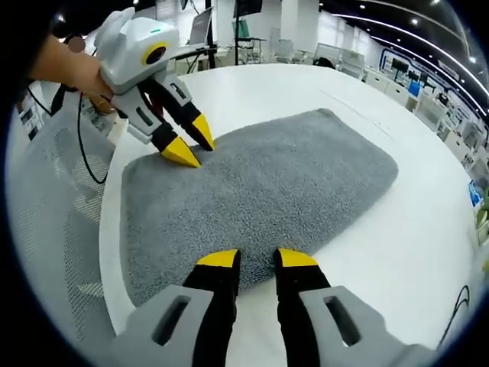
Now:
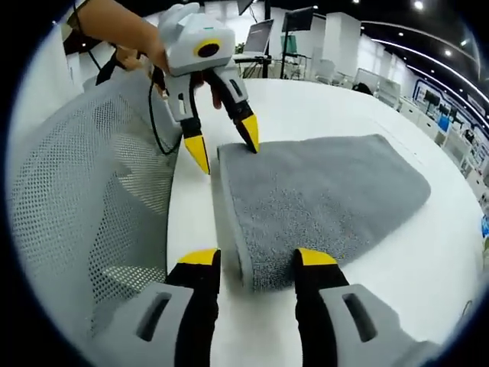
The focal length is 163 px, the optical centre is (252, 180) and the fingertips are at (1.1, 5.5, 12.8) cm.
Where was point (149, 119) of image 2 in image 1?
[81, 152]
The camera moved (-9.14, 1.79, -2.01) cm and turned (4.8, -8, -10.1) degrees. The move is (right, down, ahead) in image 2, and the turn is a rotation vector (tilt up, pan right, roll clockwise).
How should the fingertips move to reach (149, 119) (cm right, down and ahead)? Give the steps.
Match in image 1: (81, 152)
Lens distortion: too large to triangulate
Estimated depth ≈ 22.5 cm
Right of the camera ≈ -17.9 cm
Down from the camera ≈ -10.4 cm
Offset = (right, down, depth) - fingertips = (-17.9, -10.4, 22.5) - (1.1, 5.5, 12.8) = (-19.0, -15.9, 9.7) cm
Between the fingers? no
